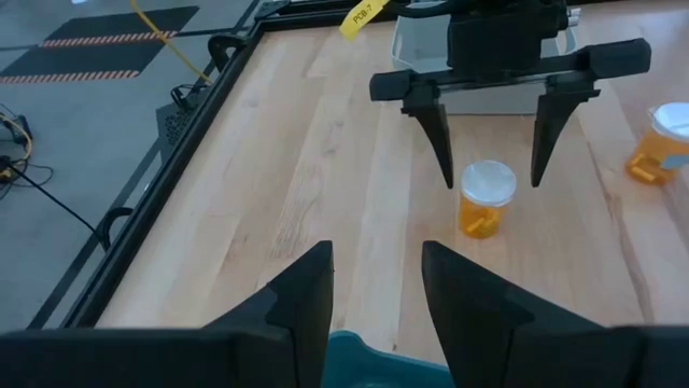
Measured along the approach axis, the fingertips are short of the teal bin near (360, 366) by 9.7 cm.
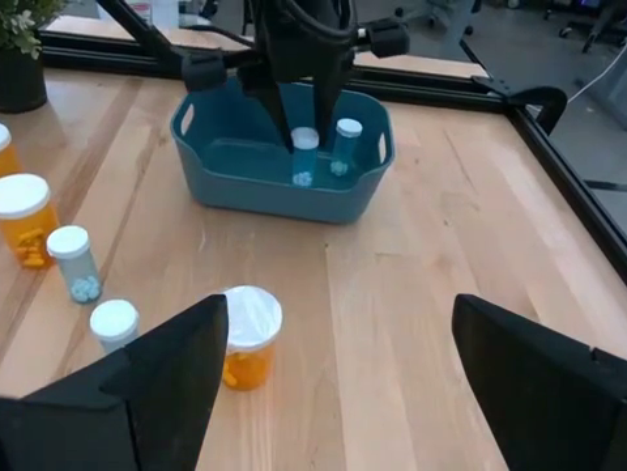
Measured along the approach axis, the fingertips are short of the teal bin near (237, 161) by 37.8 cm.
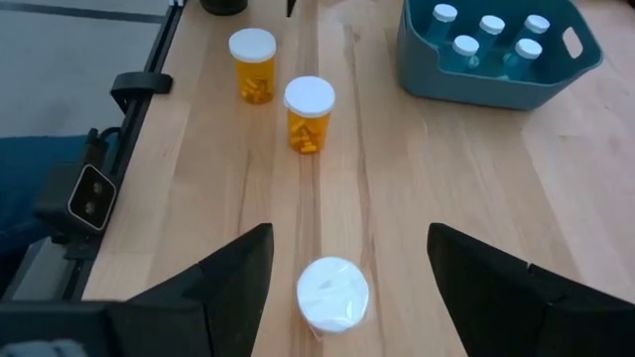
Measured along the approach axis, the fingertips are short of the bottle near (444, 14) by 31.8 cm.
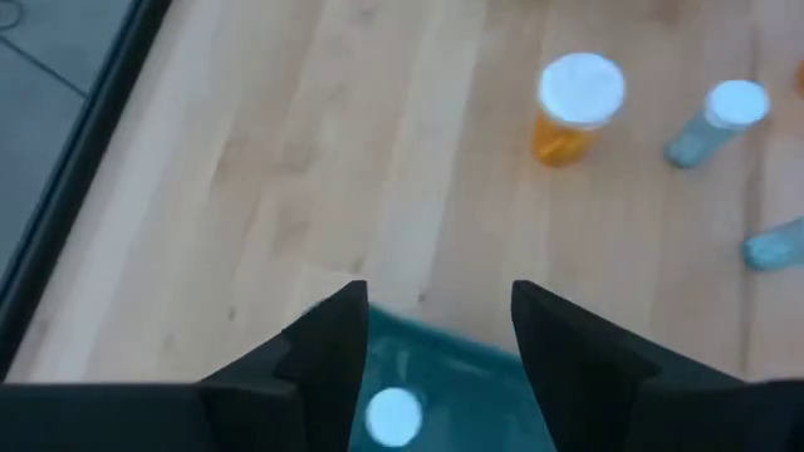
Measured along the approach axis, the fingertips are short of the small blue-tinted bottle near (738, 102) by 12.6 cm.
